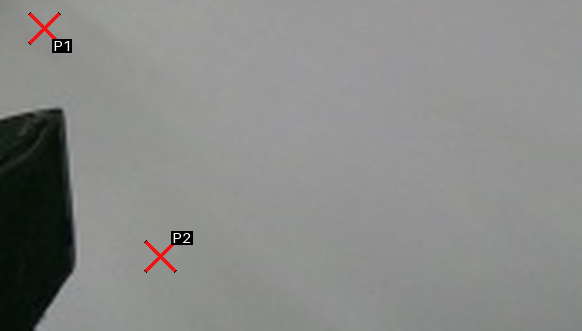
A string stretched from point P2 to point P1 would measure 14 cm.
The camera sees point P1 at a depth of 31 cm.
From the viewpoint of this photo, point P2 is 22 cm away.
